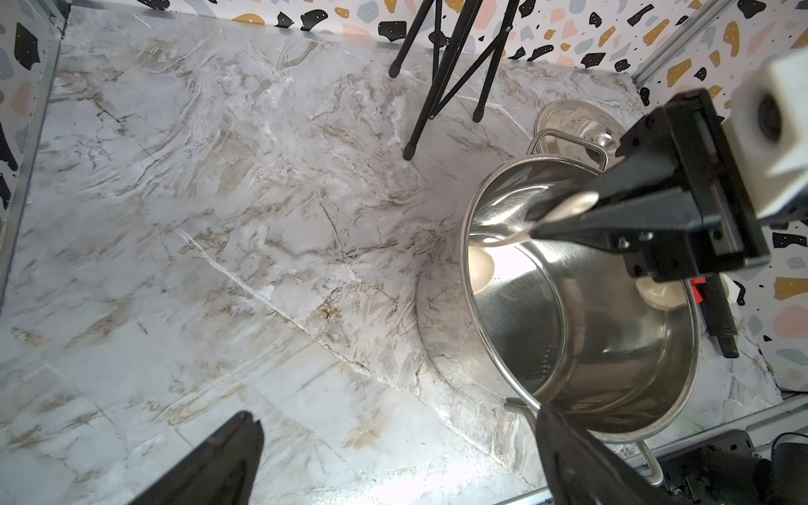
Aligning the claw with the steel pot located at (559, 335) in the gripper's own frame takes 247 mm to the right and 201 mm down.
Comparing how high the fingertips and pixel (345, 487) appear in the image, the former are higher.
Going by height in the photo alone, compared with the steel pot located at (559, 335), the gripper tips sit lower.
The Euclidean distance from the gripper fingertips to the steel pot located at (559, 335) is 423 mm.
